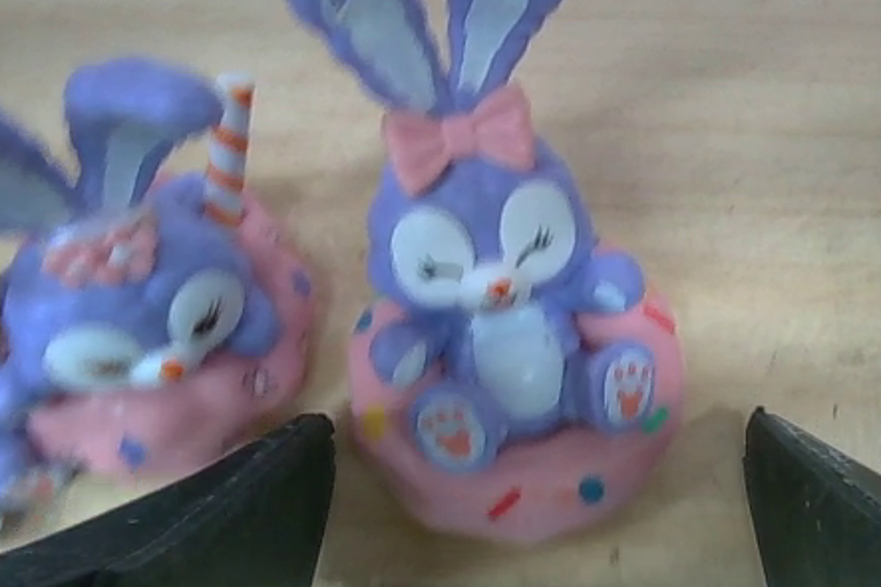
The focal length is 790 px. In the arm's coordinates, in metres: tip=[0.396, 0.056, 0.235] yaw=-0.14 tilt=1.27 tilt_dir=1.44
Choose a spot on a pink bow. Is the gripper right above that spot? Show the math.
Pink bow: at (462, 140)
Going straight down, the gripper lands at: (535, 430)
Gap right in the picture: about -0.009 m
Gap up in the picture: about 0.029 m
Picture right, in the arm's axes = (cos(yaw), sin(yaw)) = (cos(-0.14), sin(-0.14)) = (0.990, -0.140)
Picture up, in the arm's axes = (-sin(yaw), cos(yaw)) = (0.140, 0.990)
Move = gap right * picture right + gap up * picture up = -0.009 * (0.990, -0.140) + 0.029 * (0.140, 0.990) = (-0.005, 0.030) m
Target = tip + move = (0.396, 0.056) + (-0.005, 0.030) = (0.391, 0.086) m
Distance to move = sqrt((-0.005)^2 + 0.030^2) = 0.030 m
Lined up (within 0.02 m)? 0.030 >= 0.02, so no
